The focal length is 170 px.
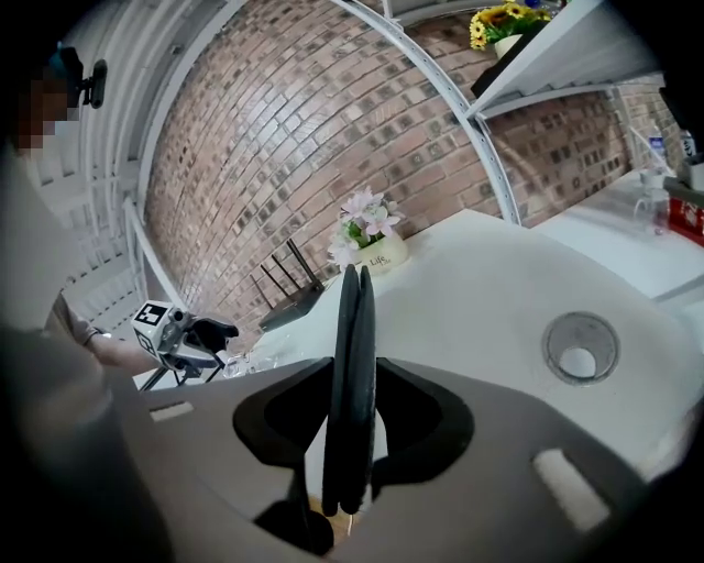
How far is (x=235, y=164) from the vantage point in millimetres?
568

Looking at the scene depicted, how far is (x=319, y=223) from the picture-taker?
0.611 m

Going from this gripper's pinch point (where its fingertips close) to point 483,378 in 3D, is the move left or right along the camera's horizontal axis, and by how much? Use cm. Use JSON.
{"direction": "right", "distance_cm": 11.2}

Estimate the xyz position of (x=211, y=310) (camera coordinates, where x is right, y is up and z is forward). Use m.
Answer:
(-1.254, -0.320, 1.177)

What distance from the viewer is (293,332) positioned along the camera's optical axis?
0.425 metres

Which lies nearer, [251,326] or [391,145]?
[391,145]

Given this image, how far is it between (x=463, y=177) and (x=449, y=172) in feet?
0.163

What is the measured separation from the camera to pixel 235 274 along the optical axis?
2.845ft

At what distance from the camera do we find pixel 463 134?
14.14 inches

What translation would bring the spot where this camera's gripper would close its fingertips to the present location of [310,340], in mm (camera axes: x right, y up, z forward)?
(-86, -88, 227)

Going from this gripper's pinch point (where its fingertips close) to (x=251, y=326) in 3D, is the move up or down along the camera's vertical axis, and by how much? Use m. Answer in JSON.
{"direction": "down", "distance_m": 0.327}

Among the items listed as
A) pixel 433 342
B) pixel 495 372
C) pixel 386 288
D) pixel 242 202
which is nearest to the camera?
pixel 495 372

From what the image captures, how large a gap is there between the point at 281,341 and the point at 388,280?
33.3cm

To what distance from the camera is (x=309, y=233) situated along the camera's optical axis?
2.099ft

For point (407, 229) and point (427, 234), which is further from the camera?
point (407, 229)

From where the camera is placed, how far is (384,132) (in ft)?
1.376

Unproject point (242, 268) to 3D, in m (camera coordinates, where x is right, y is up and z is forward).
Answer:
(-0.630, 0.031, 0.831)

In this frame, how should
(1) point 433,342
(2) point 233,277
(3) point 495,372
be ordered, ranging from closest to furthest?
(3) point 495,372 < (1) point 433,342 < (2) point 233,277

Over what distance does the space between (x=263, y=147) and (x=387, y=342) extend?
784 millimetres

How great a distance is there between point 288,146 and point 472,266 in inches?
26.93

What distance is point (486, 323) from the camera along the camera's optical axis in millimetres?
140

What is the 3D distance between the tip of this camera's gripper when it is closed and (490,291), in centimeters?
18.6

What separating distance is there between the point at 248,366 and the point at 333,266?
48.4 cm

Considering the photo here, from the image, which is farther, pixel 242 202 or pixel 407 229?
pixel 242 202

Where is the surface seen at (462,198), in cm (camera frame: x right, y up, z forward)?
(34.7, 24.4, 44.9)

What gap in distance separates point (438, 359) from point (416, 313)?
8.3cm

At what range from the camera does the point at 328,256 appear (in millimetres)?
665
